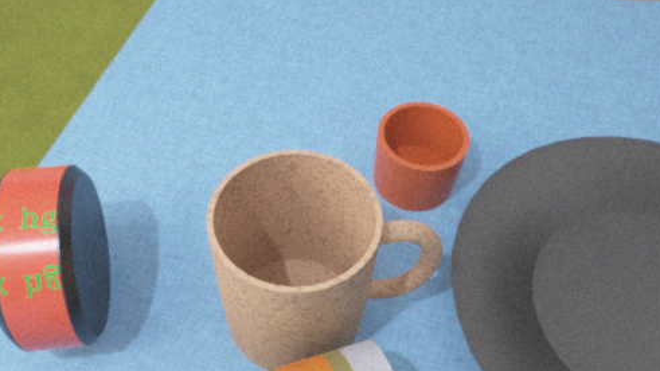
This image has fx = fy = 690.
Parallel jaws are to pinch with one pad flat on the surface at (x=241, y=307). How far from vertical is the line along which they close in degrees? approx. 89°
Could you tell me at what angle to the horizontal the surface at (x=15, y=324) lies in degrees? approx. 73°
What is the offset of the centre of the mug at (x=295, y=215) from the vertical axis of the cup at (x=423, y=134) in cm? approx. 12 cm
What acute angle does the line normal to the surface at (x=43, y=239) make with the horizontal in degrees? approx. 67°
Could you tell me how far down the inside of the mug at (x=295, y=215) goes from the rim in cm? approx. 8 cm
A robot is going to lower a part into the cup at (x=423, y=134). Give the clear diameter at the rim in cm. approx. 5 cm
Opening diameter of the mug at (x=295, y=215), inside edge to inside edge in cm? approx. 7 cm
